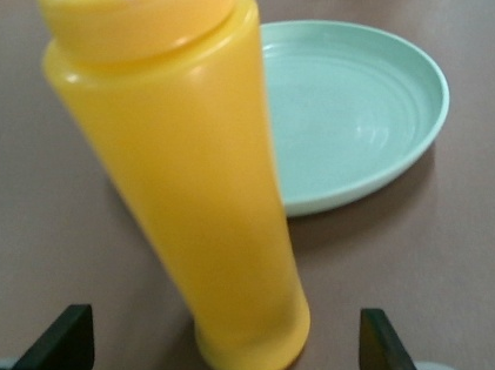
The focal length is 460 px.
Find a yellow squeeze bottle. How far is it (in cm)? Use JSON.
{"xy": [154, 59], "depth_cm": 8.4}
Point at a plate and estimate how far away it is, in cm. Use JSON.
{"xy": [358, 98], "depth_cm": 29.5}
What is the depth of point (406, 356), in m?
0.117
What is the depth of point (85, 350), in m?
0.143
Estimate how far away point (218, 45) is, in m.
0.087
